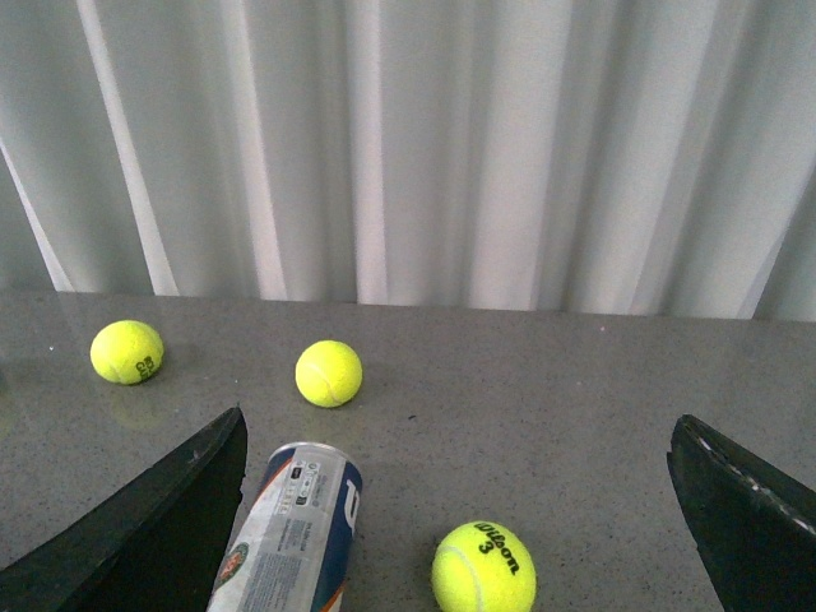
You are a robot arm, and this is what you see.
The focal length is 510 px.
Input: The can, relative to the gripper: left side or right side?
Output: left
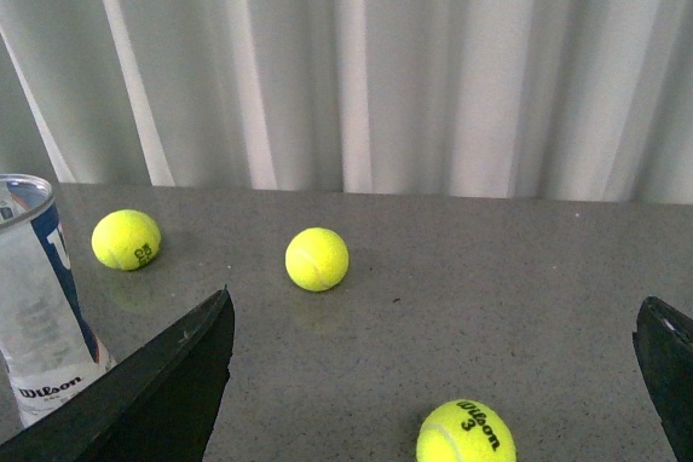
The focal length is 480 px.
Input: The tennis ball, relative to the gripper: left side or right side?
Output: right
